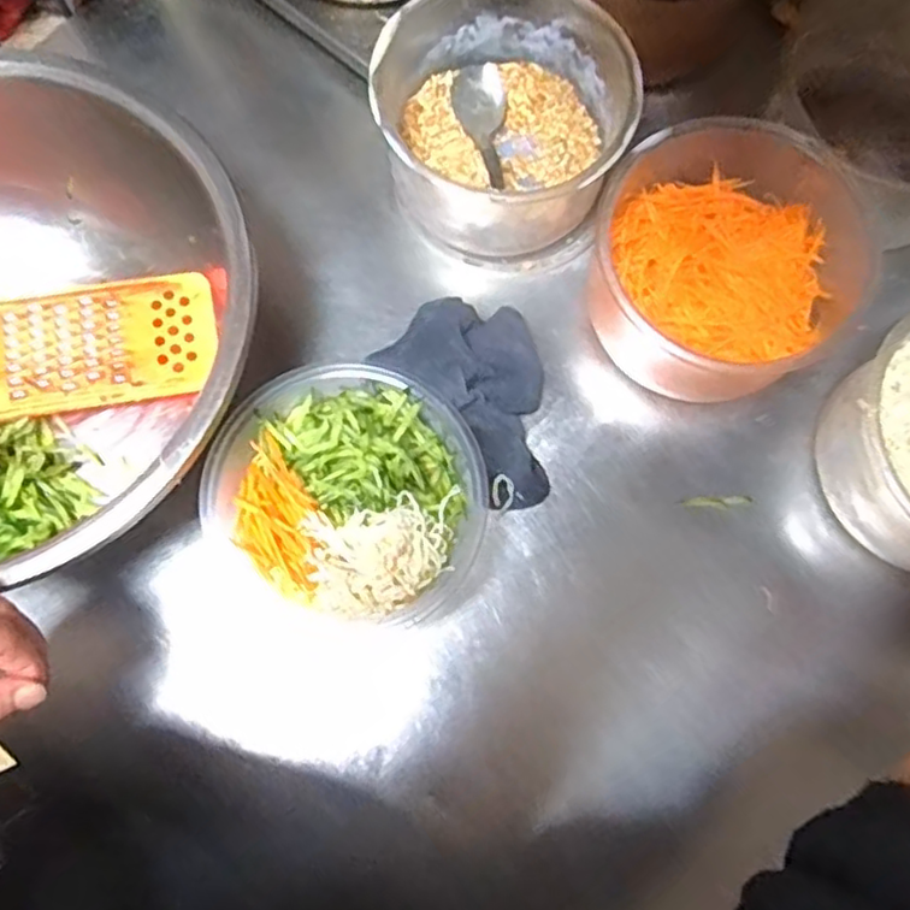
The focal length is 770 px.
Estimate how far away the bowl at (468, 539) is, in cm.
48.6
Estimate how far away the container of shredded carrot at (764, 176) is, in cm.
54.6
